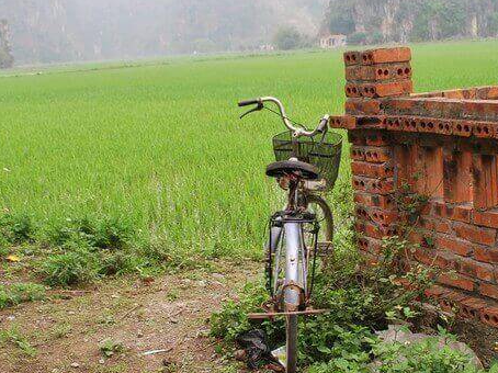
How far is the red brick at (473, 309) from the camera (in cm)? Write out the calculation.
Opposite edges: (460, 303), (485, 309)
Physical span ≈ 11.5 cm
Apparent span = sqrt((485 - 460)^2 + (309 - 303)^2) = 26 px
Focal length ≈ 680 px
Depth = focal length * physical span / apparent span = 680 * 11.5 / 26 = 300.8 cm
